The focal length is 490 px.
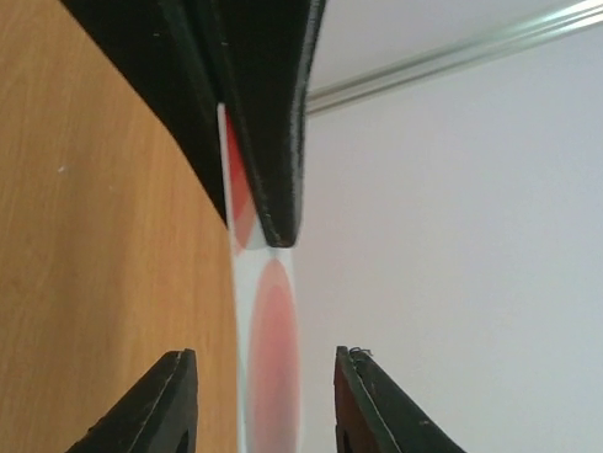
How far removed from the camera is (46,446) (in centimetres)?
32.7

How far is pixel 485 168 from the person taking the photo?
2.006ft

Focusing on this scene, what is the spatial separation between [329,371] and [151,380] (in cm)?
53.1

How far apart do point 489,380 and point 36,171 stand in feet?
1.562

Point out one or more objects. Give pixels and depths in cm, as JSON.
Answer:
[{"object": "raised card", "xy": [272, 406], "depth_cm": 10.2}]

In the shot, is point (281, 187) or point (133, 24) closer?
point (133, 24)

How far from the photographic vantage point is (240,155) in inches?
3.39

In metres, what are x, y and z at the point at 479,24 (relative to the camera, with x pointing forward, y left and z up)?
(0.642, -0.233, 0.267)

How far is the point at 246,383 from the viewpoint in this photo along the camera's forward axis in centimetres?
8.9

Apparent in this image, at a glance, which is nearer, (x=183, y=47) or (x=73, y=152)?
(x=183, y=47)

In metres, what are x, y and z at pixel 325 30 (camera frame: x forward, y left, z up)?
(0.633, -0.032, 0.260)

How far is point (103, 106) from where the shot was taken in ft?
1.538

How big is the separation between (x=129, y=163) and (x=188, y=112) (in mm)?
442

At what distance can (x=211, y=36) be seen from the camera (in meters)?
0.071

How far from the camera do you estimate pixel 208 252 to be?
603 millimetres

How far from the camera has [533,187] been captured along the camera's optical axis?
1.900 feet

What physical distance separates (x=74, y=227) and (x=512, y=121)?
527 mm
